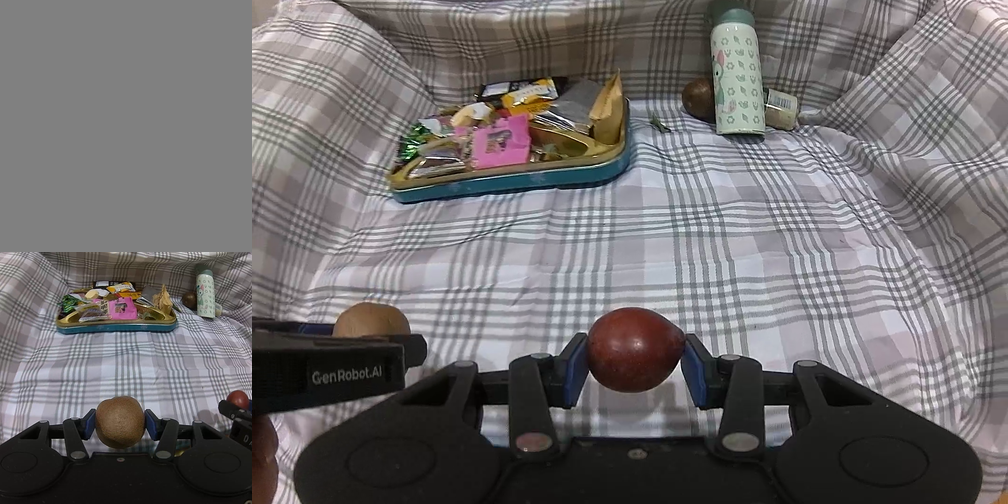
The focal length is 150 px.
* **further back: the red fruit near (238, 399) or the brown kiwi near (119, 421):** The red fruit.
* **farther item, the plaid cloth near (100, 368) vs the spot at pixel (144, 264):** The spot at pixel (144, 264).
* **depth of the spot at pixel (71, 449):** 6.3cm.
